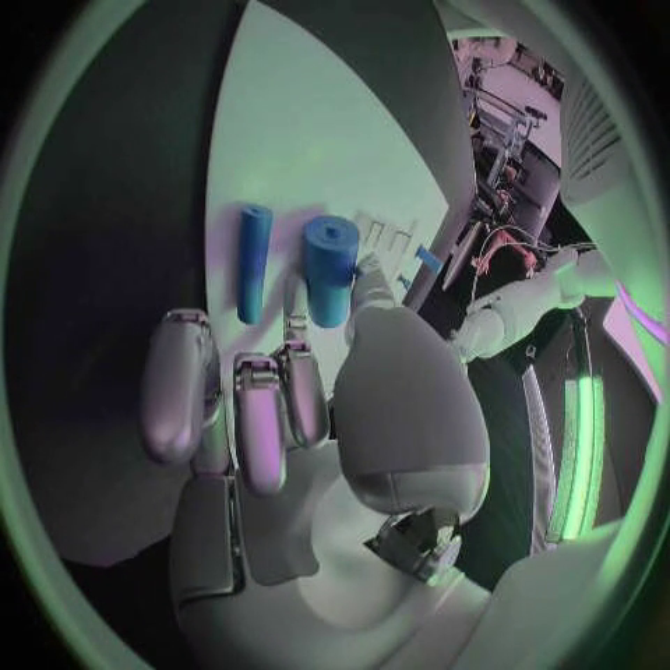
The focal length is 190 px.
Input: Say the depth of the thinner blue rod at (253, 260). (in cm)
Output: 7.7 centimetres.
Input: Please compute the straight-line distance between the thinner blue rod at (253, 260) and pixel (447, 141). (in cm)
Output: 26.6 centimetres.
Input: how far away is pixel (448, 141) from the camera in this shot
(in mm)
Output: 169 millimetres.
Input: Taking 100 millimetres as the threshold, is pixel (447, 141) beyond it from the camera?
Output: Yes.
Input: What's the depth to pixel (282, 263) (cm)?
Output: 11.1 centimetres.
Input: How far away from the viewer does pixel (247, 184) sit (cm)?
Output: 6.9 centimetres.
